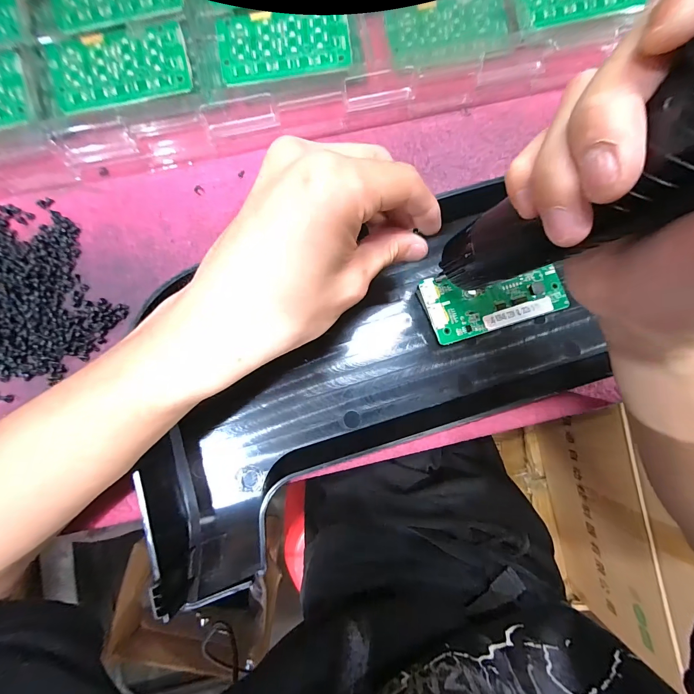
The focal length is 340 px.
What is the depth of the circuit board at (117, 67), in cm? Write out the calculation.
Edges: (49, 81), (187, 54)
True span ≈ 9.9 cm
Span in pixels = √((187 − 49)² + (81 − 54)²) = 141 px
Depth = focal length × true span / span in pixels = 340 × 9.9 / 141 = 23.9 cm
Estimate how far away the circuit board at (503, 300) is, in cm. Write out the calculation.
Edges: (426, 315), (559, 275)
True span ≈ 9.6 cm
Span in pixels = √((559 − 426)² + (315 − 275)²) = 139 px
Depth = focal length × true span / span in pixels = 340 × 9.6 / 139 = 23.5 cm
